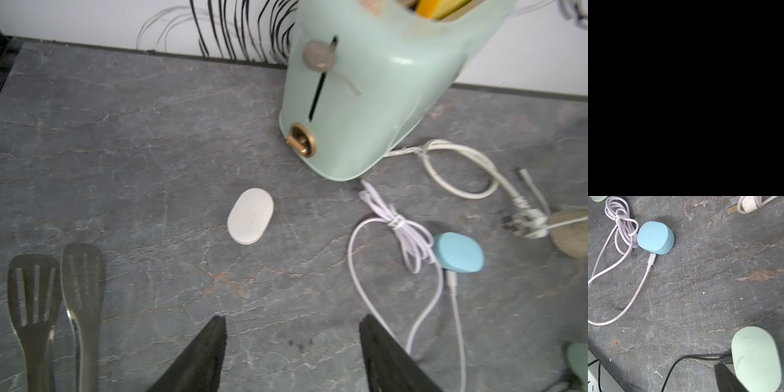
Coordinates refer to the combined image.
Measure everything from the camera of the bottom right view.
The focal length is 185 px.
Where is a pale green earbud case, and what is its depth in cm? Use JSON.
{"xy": [756, 360], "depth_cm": 18.8}
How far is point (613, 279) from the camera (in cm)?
37.2
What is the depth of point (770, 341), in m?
0.188
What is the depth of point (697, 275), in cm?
27.8
